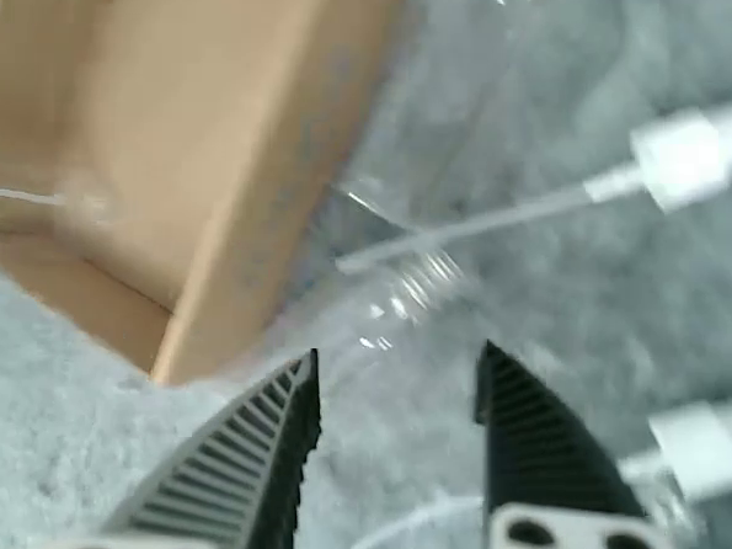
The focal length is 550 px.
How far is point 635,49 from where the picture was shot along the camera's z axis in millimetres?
169

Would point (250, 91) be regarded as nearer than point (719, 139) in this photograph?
No

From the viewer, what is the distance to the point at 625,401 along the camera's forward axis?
0.571 feet

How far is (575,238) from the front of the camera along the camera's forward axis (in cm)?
17.8

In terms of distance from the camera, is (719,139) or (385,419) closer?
(719,139)

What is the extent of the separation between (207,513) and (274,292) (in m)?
0.15

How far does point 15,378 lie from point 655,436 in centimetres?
36.1

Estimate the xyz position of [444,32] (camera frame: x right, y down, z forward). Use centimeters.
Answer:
(2.7, -8.2, 19.1)

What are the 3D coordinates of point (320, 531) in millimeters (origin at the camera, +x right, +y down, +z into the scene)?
(-19, 106, 228)

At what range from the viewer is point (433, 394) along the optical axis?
7.88 inches

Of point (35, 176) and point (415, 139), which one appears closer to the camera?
point (415, 139)

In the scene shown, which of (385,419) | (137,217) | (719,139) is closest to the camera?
(719,139)

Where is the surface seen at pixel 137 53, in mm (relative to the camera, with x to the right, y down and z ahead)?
(-118, -113, 289)

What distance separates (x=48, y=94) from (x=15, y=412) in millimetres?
199

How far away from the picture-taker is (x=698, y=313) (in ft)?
0.54

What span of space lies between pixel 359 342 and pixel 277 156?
0.07 m

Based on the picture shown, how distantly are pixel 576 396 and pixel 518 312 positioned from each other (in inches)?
1.29

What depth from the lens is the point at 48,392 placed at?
13.21 inches

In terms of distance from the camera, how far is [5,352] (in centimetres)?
35.6

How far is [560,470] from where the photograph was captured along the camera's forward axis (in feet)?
0.28

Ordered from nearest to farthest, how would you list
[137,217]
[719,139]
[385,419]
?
[719,139]
[385,419]
[137,217]

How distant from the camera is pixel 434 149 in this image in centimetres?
19.4

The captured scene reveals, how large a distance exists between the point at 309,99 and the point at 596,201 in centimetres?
9.8
